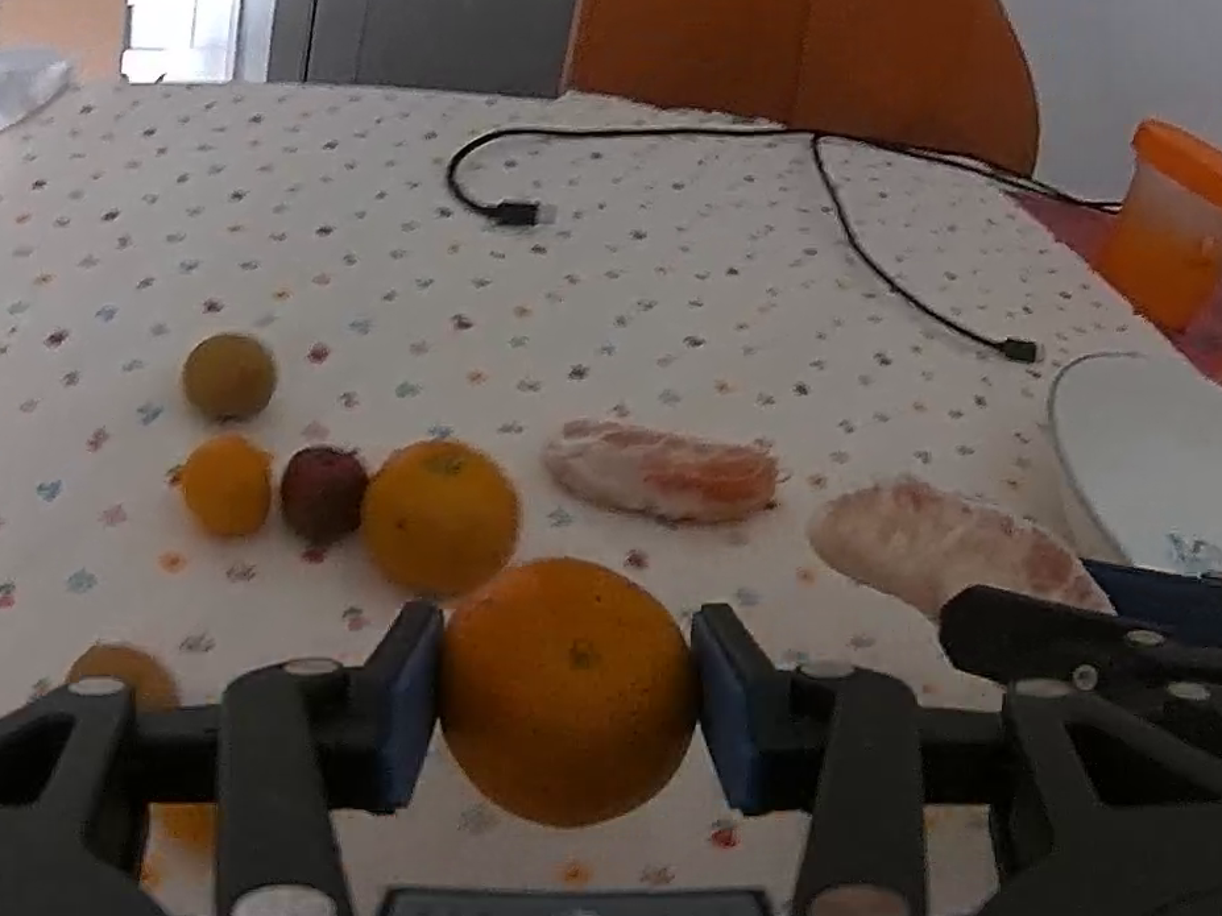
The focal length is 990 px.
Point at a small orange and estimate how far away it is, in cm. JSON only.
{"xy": [442, 509], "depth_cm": 23.7}
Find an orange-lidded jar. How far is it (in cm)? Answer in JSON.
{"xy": [1189, 204], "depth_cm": 50.7}
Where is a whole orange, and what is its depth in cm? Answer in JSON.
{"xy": [567, 675], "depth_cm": 12.7}
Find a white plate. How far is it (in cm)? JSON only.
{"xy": [1175, 472], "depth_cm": 36.7}
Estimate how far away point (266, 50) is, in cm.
163.2
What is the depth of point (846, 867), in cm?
6.5
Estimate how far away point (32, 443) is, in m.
0.255
